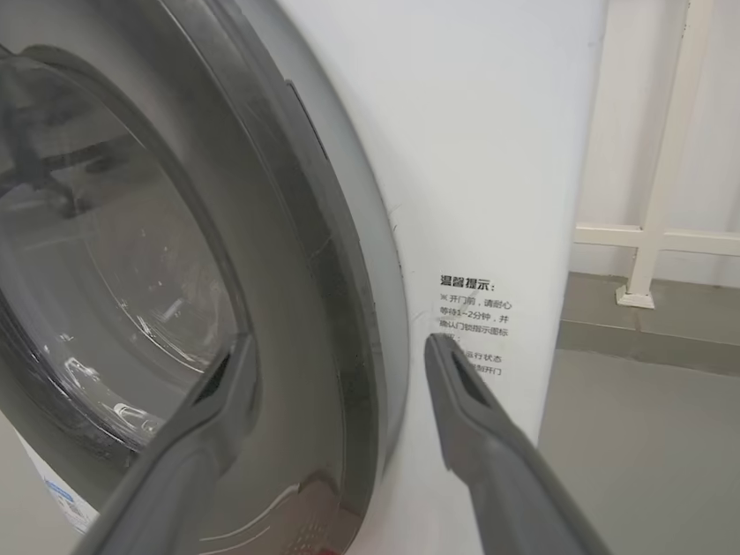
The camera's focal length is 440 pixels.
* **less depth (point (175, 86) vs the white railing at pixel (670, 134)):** point (175, 86)
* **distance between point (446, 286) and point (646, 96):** 918 millimeters
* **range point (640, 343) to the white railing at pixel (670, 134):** 408 millimeters
